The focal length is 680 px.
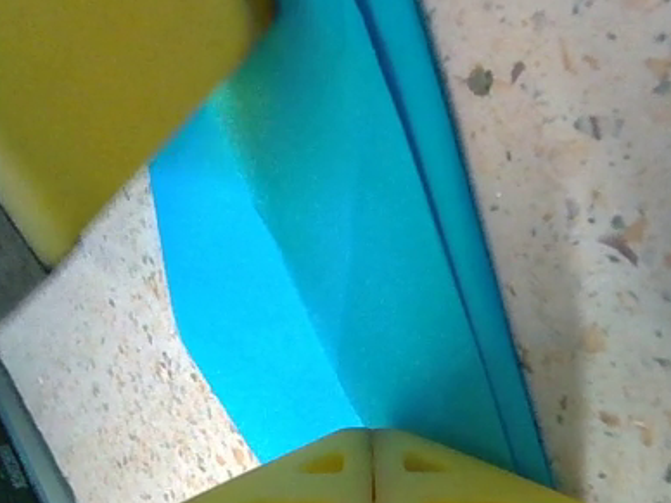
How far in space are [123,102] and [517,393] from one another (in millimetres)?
56

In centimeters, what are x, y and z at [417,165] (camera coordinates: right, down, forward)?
(1.0, -1.1, 8.3)

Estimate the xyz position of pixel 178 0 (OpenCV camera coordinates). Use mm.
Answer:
(-19, -30, 80)

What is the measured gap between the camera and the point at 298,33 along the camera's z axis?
0.308 ft

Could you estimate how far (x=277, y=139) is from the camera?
10.4cm

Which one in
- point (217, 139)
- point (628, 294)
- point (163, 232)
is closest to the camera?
point (628, 294)

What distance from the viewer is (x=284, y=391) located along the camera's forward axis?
0.121 m

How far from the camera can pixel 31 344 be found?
0.312m

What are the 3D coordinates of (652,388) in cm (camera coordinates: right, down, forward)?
(3.1, 1.3, 6.5)

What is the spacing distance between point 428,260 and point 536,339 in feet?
0.054

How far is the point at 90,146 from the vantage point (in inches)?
2.94

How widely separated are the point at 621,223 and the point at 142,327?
5.72 inches

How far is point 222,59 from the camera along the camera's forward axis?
85mm

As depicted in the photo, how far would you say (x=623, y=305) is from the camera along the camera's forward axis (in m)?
0.066

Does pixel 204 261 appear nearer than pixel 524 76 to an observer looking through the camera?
No

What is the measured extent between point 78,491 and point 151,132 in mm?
244

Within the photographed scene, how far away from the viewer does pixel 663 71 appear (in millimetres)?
58

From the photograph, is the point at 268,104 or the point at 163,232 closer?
the point at 268,104

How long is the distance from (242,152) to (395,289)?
39mm

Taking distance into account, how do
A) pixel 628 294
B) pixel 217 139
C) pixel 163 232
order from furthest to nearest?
pixel 163 232 → pixel 217 139 → pixel 628 294

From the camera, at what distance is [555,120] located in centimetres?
6.8
